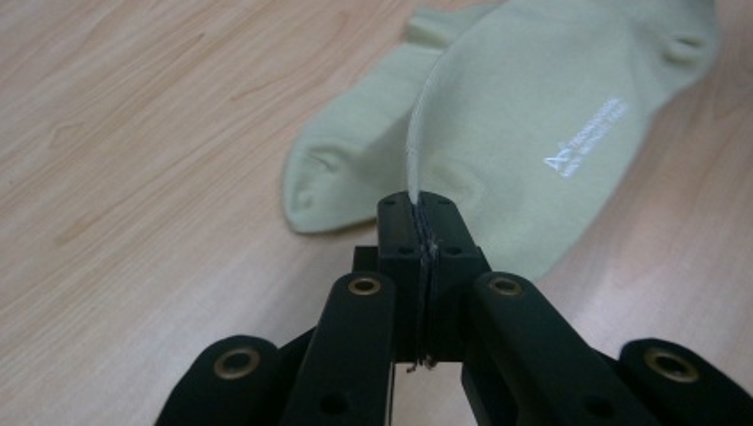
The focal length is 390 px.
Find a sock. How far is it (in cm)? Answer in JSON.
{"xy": [549, 84], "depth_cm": 13.6}
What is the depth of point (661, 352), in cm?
6.0
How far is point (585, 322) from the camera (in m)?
0.171
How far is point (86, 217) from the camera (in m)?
0.200
